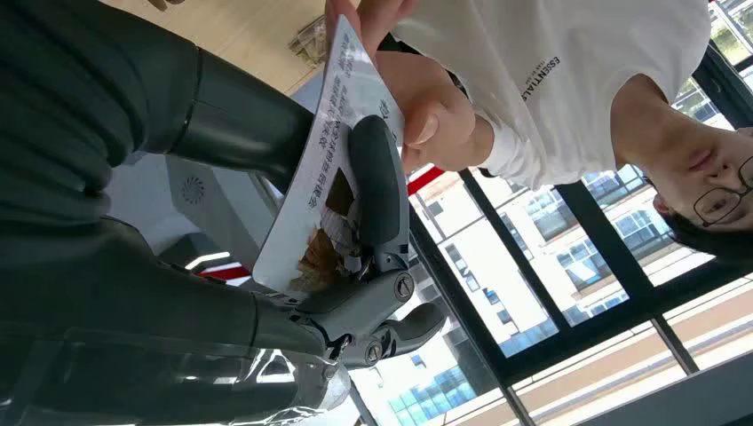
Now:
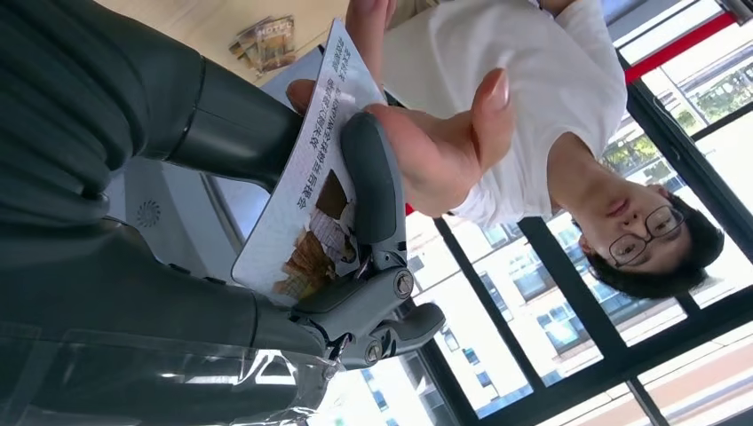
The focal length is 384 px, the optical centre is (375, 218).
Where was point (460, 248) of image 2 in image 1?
[481, 191]
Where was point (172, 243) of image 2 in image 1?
[218, 216]
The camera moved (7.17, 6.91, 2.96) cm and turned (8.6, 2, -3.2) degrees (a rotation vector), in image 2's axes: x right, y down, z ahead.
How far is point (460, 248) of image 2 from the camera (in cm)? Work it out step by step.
Same point in image 1: (481, 191)
Lens distortion: small
Without the rotation = (481, 191) rotated by (-8.6, -2, 3.2) degrees = (467, 254)
Parallax in x = 467 − 460 = 7 px, too small to triangulate
Depth by eye ≈ 308.1 cm
